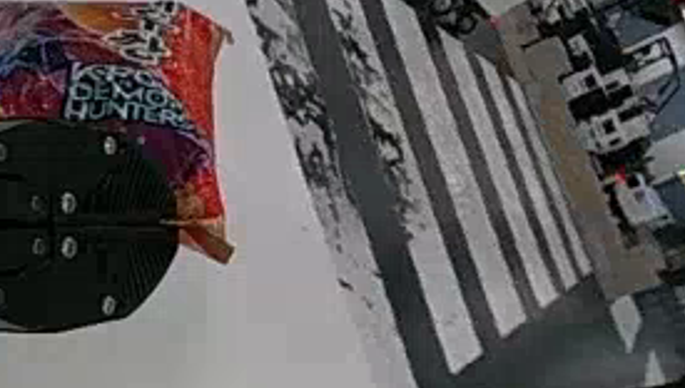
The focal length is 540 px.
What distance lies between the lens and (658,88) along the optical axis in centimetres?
1184.2

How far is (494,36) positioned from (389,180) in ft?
13.343

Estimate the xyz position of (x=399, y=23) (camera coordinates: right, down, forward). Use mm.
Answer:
(360, -1073, 3465)

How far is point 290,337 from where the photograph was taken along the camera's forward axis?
45.9cm

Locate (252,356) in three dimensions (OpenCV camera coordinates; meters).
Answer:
(-0.070, 0.128, 0.418)

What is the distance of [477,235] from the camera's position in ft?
10.454

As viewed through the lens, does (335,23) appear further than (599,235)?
No

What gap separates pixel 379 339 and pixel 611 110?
25.047 ft

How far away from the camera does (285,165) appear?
1.802 ft

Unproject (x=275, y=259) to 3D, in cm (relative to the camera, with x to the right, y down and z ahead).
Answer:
(-6.0, 5.9, 48.2)

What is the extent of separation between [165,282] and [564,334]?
411.0 cm

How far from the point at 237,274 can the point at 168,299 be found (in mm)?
73

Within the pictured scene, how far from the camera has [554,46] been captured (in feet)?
20.522

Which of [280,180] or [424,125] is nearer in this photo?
[280,180]

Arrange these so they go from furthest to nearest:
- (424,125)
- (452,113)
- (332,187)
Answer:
1. (452,113)
2. (424,125)
3. (332,187)

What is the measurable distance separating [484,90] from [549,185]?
1.419 m

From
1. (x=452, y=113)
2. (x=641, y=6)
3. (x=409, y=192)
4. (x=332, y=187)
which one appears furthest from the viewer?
(x=641, y=6)

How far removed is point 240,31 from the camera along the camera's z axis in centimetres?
57.2

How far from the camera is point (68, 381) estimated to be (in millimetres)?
300

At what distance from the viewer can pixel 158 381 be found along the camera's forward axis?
345 millimetres

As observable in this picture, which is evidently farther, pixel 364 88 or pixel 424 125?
pixel 424 125

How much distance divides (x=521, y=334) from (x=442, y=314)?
1.040 metres

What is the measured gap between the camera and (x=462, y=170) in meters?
3.390
